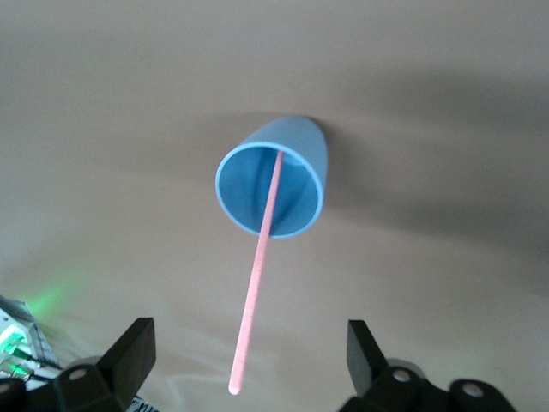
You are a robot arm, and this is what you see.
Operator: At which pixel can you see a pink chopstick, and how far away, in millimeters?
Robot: (256, 271), 240 mm
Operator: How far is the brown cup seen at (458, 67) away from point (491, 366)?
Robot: I can't answer that: there isn't a brown cup in the photo.
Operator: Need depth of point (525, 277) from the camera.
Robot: About 338 mm.
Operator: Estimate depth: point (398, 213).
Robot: Its depth is about 336 mm.
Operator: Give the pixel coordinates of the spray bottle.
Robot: The camera can't see the spray bottle from here.
